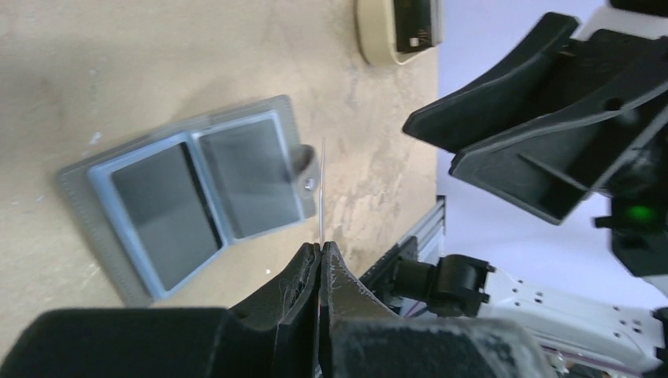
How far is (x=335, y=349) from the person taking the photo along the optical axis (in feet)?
0.102

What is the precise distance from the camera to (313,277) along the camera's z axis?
0.329 ft

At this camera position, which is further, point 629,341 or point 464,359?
point 629,341

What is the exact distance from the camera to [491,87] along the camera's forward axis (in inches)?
7.74

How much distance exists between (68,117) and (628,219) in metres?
0.370

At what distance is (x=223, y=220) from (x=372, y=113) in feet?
0.939

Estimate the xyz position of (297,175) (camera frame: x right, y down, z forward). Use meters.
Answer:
(-0.031, -0.013, 0.255)

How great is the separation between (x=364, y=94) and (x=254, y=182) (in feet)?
0.811

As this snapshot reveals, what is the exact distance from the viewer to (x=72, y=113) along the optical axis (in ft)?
0.590

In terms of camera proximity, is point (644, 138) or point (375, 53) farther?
point (375, 53)

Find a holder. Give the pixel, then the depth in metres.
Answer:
(197, 198), 0.232 metres

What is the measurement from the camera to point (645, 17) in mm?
184

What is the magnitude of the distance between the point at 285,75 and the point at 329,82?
75mm

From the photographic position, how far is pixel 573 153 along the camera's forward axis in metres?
0.176

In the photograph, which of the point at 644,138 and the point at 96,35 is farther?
the point at 96,35

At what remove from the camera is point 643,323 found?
1.315 ft

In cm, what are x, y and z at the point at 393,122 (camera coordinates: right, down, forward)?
(8.5, -11.0, 53.2)

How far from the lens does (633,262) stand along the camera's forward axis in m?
0.263
